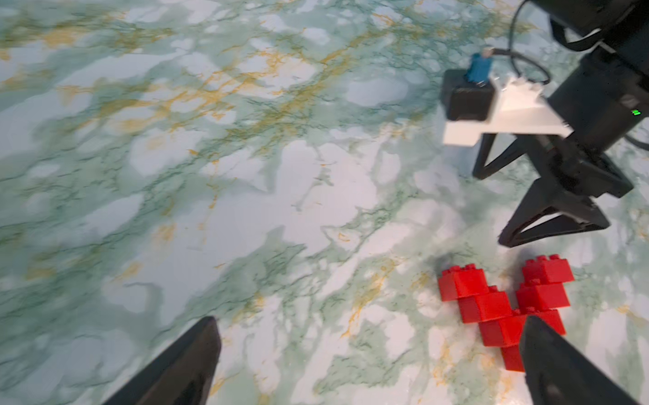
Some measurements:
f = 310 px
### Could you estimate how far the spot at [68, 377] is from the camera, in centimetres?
24.2

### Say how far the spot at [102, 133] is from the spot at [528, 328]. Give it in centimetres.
34.6

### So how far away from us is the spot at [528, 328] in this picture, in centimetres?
9.0

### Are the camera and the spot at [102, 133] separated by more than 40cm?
No

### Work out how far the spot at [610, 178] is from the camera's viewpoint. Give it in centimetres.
19.3

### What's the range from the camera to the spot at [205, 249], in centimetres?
27.8

